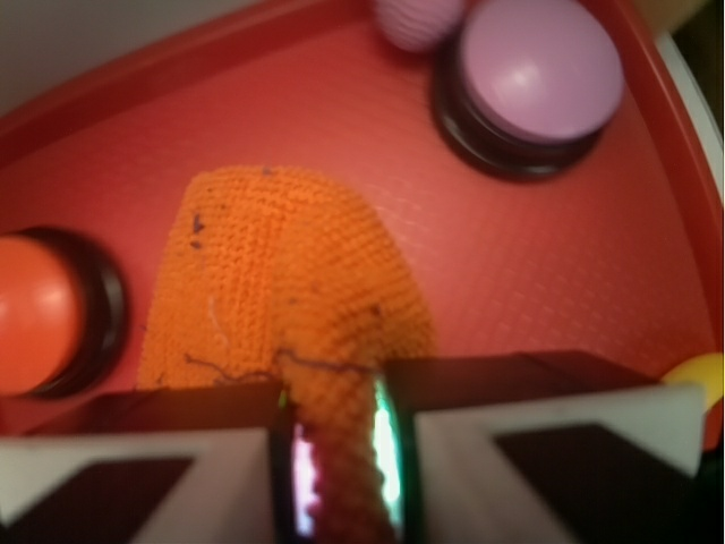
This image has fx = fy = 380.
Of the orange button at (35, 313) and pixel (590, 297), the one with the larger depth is pixel (590, 297).
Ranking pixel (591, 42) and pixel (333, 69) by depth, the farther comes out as pixel (333, 69).
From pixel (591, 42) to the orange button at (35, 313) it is 10 in.
